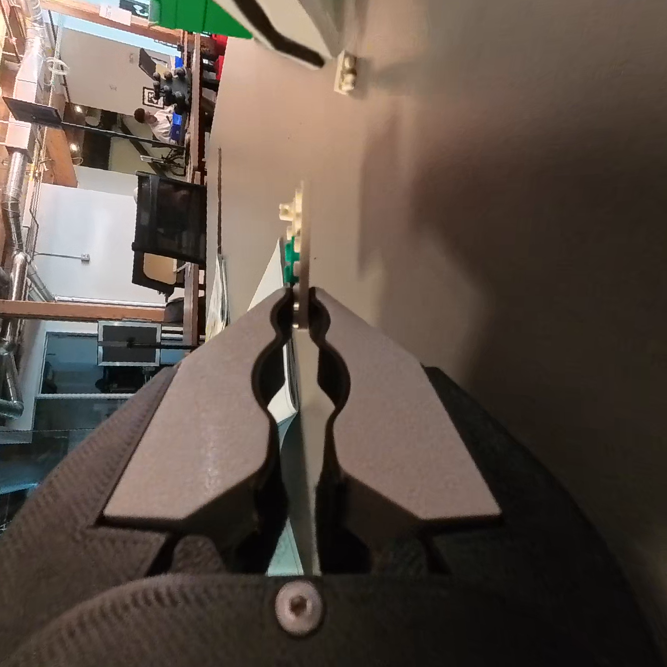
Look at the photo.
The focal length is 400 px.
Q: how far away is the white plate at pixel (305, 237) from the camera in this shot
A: 13.0 cm
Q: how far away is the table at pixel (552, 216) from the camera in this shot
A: 9.4 cm
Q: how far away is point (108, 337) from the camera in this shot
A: 199.6 cm
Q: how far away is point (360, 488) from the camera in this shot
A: 7.0 cm
